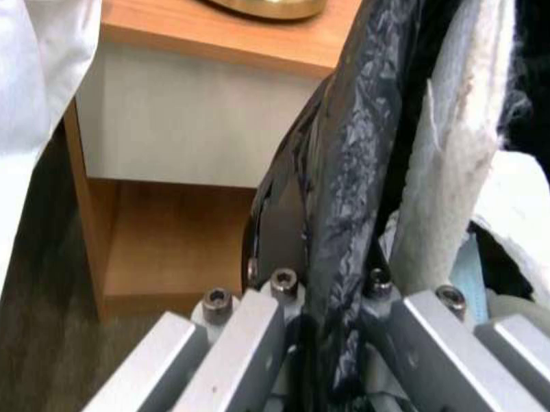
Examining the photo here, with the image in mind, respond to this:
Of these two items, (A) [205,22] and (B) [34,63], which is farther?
(A) [205,22]

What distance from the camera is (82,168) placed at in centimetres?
39.2

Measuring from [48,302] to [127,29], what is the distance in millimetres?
472

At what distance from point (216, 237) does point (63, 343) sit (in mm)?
292

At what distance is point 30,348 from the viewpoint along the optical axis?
55.2 centimetres

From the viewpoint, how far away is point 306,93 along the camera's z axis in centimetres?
37.1

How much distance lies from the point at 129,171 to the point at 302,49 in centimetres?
23.1

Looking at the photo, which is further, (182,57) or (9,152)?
(182,57)

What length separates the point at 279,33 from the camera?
0.358 meters

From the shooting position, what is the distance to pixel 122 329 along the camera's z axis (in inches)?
23.82

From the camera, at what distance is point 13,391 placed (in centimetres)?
51.8

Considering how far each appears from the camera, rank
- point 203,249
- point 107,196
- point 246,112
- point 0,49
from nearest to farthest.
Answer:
1. point 0,49
2. point 246,112
3. point 107,196
4. point 203,249

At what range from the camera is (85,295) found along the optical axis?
615 mm

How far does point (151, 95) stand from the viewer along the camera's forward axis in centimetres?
34.6

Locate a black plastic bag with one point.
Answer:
[355,126]

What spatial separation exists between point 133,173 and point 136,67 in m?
0.115

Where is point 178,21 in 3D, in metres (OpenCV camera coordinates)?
(-0.093, -0.134, 0.321)

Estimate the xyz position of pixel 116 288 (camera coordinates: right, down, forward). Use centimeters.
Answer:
(-26.7, 10.4, 56.7)
